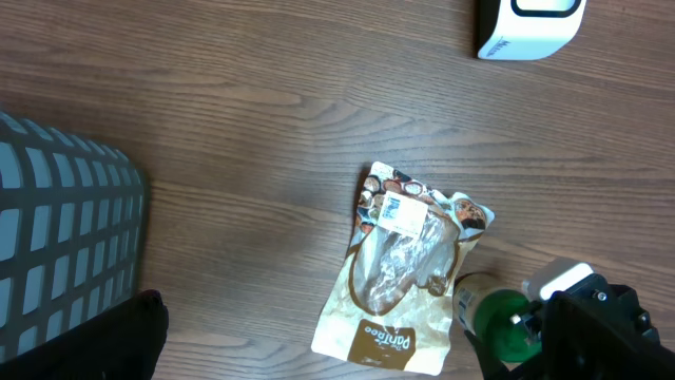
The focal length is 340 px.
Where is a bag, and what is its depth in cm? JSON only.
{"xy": [383, 328], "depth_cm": 37.3}
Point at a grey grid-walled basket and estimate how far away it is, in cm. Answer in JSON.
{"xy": [74, 185], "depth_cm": 22.2}
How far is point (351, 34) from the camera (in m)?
0.388
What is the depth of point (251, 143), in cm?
38.4
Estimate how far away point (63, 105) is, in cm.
36.7
